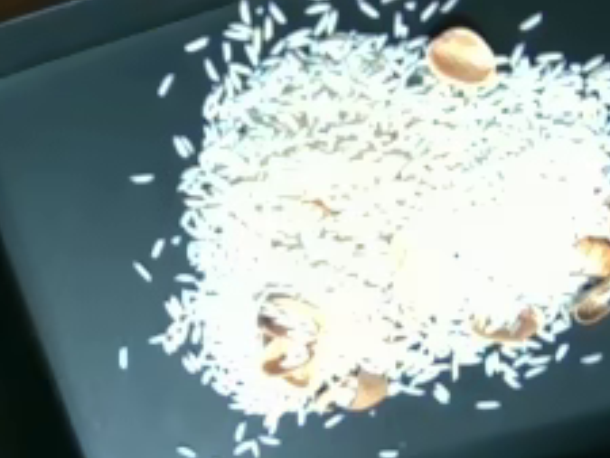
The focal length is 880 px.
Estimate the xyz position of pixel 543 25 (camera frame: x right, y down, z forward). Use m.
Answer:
(0.063, -0.054, 0.245)

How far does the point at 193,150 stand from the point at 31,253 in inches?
2.22

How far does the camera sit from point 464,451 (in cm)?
26.8

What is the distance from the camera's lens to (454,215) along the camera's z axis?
0.25 metres

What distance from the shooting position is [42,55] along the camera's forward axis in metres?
0.24

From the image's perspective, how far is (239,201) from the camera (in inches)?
9.82

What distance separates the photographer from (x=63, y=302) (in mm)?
253

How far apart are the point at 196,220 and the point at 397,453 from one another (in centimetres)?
9.4

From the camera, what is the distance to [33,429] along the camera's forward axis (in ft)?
0.80

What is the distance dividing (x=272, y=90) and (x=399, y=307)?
0.07 metres

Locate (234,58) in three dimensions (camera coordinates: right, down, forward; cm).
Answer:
(-2.0, -4.6, 24.3)

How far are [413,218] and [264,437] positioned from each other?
8.0cm

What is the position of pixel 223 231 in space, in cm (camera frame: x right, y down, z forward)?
(-2.4, 0.1, 25.1)

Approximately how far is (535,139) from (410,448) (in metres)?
0.10

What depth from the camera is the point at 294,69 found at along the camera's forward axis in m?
0.24

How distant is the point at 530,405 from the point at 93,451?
5.25 inches

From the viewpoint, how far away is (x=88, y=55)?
0.790 ft

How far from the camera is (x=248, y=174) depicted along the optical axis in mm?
248
